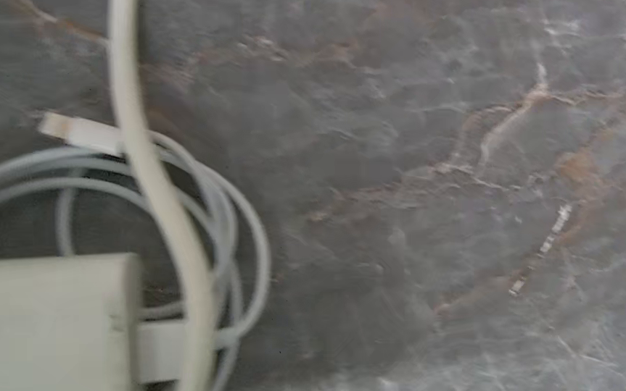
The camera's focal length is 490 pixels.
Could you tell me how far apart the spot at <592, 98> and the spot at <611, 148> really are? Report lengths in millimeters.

18 mm

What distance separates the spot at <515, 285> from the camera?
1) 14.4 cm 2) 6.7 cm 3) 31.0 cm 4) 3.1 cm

1

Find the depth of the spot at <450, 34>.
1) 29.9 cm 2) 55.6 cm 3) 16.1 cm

3

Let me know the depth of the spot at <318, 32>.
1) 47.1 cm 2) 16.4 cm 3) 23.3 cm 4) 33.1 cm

2

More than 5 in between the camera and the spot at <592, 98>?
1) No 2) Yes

2

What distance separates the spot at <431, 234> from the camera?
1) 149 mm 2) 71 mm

1

